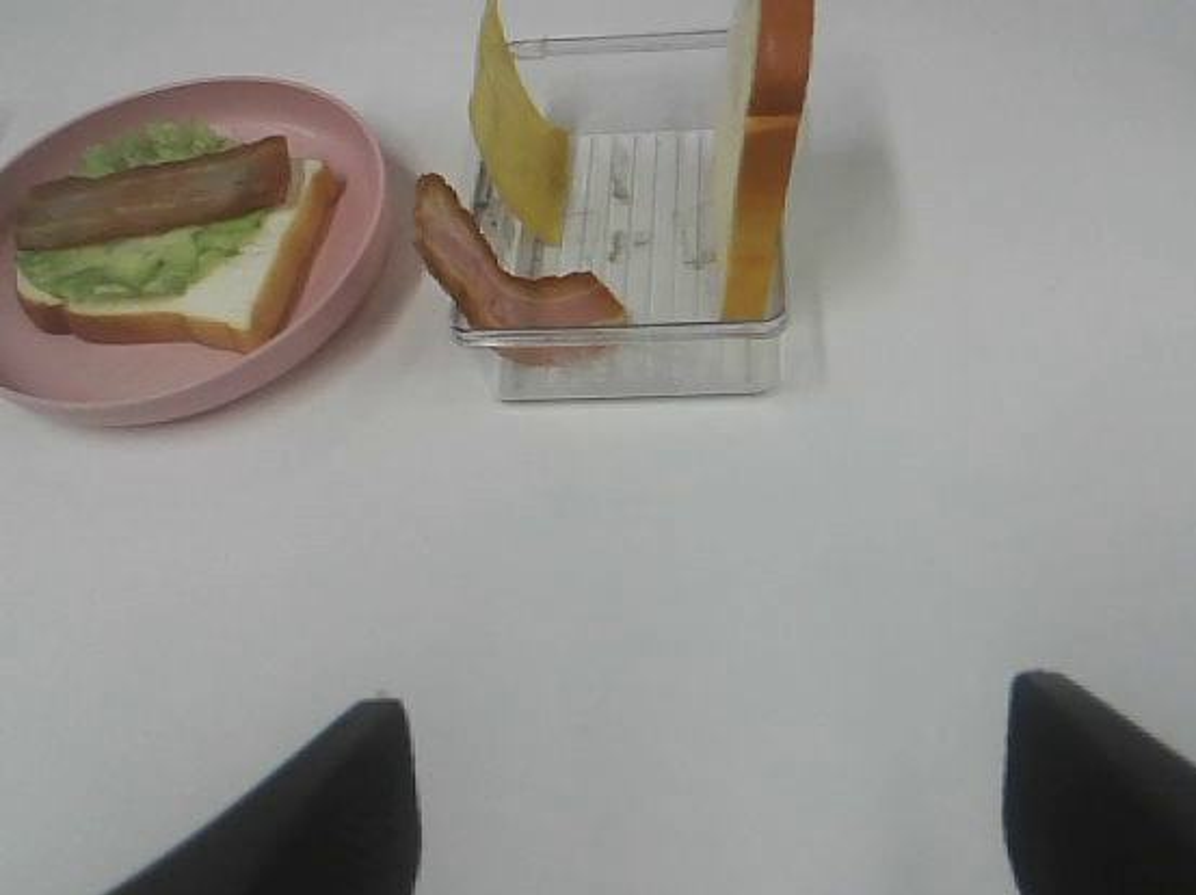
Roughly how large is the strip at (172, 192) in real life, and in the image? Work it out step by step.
Real size ≈ 12.4 cm
Edge pixels: (18, 223), (290, 169)
Size in the image = sqrt((290 - 18)^2 + (223 - 169)^2) = 277 px
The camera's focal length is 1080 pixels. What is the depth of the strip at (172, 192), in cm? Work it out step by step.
Distance from the camera = focal length * real size / size in the image = 1080 * 12.4 / 277 = 48.3 cm
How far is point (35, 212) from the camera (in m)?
0.499
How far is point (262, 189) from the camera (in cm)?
49.3
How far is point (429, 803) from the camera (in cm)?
36.5
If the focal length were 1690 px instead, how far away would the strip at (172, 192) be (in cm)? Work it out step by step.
Distance from the camera = focal length * real size / size in the image = 1690 * 12.4 / 277 = 75.7 cm
